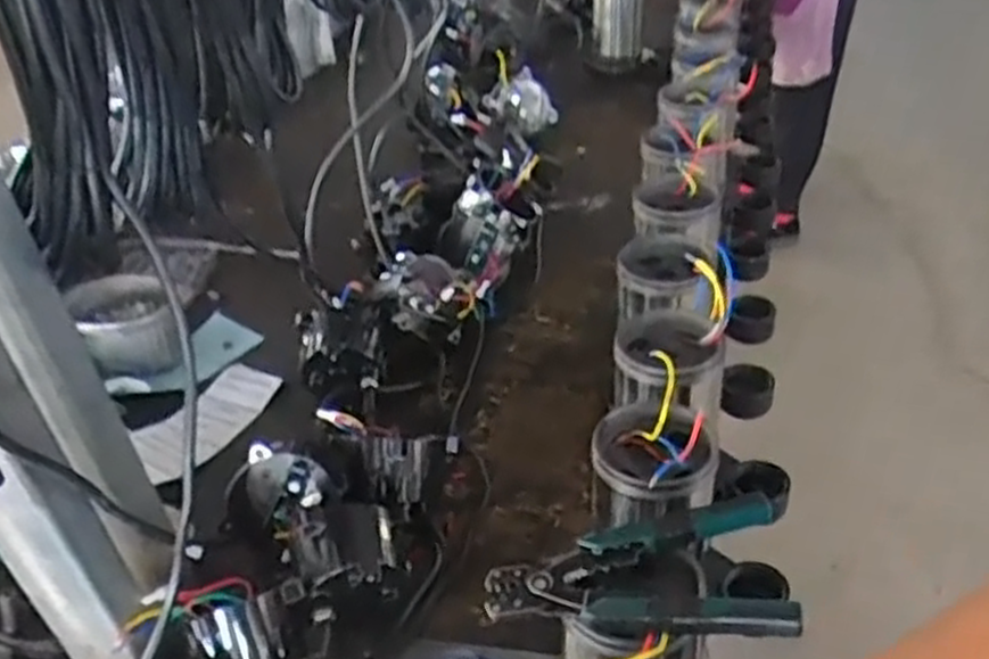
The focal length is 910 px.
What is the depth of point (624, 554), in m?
0.532
